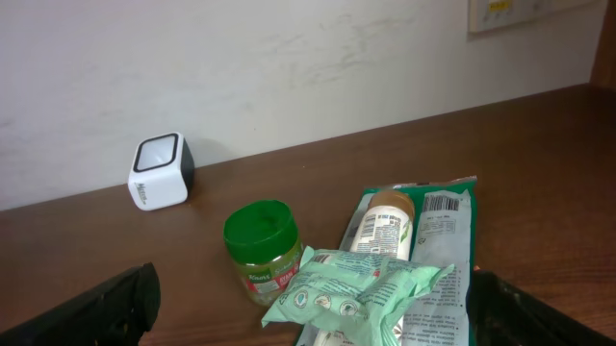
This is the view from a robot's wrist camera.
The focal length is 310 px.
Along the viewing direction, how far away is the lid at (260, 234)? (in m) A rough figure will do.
0.27 metres
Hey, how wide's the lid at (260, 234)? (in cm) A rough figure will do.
6 centimetres
